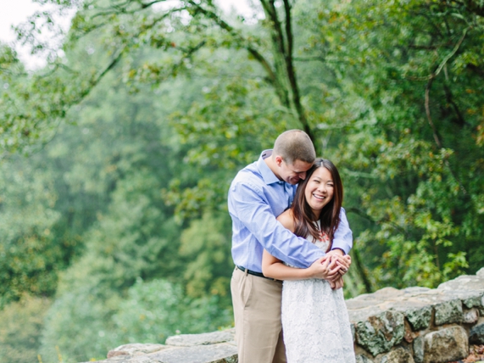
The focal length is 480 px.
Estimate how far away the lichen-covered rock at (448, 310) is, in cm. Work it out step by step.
Endpoints: (434, 312), (463, 312)
Physical size ≈ 20.7 cm
Size in pixels = 463 - 434 = 29 px
Distance from the camera = focal length * physical size / size in pixels = 480 * 20.7 / 29 = 342.6 cm
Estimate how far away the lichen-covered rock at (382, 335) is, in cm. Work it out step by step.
Endpoints: (355, 333), (405, 333)
Physical size ≈ 32.4 cm
Size in pixels = 405 - 355 = 50 px
Distance from the camera = focal length * physical size / size in pixels = 480 * 32.4 / 50 = 311.0 cm
